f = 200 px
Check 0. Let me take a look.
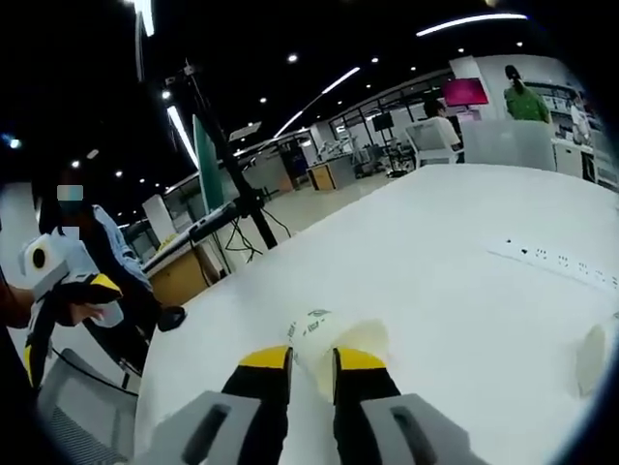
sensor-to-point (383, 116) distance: 3.44 metres.
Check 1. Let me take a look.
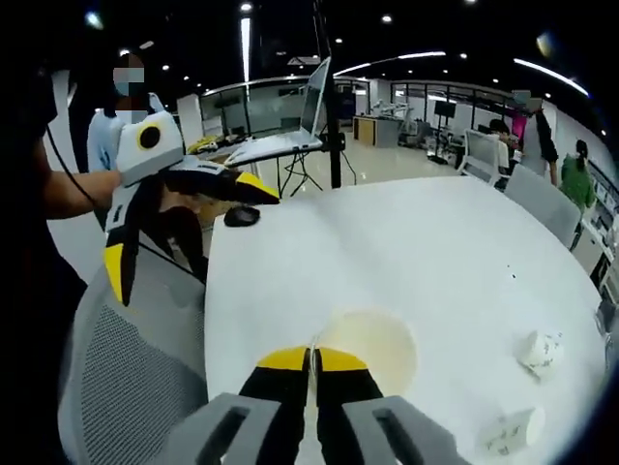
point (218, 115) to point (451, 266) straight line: 6.88 metres.
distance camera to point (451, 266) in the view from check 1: 0.33 metres.
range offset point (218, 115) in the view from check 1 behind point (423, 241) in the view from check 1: 4.40 metres.
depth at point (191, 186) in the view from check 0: 5.47 metres.
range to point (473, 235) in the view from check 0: 0.25 metres.
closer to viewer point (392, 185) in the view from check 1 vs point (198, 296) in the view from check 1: Point (198, 296) in the view from check 1.
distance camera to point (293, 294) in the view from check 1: 0.31 metres.
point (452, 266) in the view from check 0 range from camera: 0.22 metres.
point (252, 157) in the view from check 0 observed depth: 5.60 metres.
